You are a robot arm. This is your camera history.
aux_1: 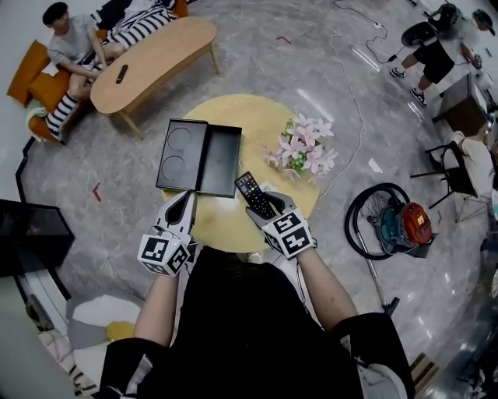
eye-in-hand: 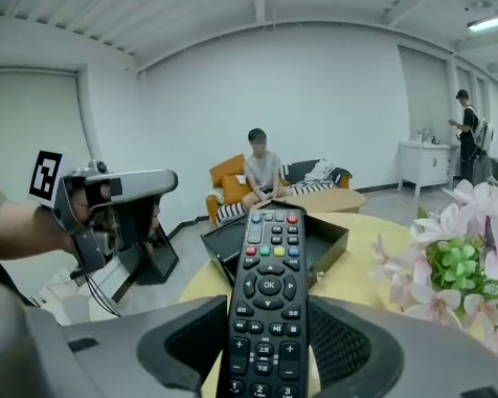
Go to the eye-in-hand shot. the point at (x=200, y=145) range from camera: 7.8 ft
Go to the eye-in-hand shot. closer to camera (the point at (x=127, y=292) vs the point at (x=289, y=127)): the point at (x=127, y=292)
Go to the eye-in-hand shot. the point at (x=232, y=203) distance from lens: 6.3 ft
